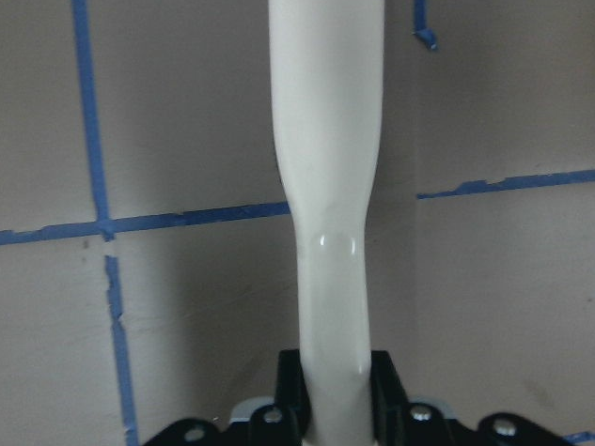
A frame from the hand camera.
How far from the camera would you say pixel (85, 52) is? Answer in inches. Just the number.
12
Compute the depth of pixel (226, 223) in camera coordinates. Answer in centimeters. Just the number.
33
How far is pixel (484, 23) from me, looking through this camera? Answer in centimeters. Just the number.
33
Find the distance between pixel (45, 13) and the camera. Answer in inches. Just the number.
12
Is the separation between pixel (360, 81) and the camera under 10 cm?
no
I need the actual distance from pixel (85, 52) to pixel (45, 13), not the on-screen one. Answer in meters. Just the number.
0.03
